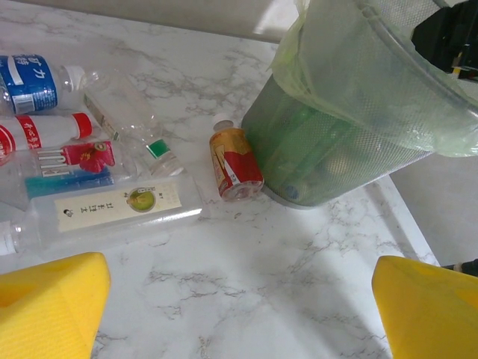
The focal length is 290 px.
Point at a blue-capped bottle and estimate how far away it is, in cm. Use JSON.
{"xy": [33, 85], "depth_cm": 32.5}
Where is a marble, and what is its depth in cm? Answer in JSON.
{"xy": [264, 280], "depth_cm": 40.2}
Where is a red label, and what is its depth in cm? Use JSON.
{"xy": [25, 121], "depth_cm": 31.2}
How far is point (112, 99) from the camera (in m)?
0.366
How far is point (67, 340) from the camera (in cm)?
7.5
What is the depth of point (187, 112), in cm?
47.9
